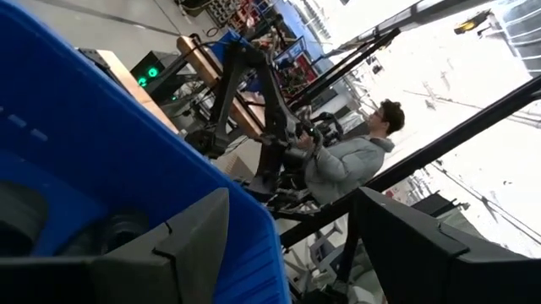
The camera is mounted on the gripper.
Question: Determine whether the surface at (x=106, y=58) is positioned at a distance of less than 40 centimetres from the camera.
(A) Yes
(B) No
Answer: B

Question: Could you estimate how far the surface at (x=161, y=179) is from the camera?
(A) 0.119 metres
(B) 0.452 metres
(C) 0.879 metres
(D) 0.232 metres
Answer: B

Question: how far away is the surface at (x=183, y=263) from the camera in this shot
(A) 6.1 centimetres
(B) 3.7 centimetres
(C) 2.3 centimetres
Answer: A

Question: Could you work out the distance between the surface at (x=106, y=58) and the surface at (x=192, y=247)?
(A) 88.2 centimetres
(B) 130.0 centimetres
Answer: A

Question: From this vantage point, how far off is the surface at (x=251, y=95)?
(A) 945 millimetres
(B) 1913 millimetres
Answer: B

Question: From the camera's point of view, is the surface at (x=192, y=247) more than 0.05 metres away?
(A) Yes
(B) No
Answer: A

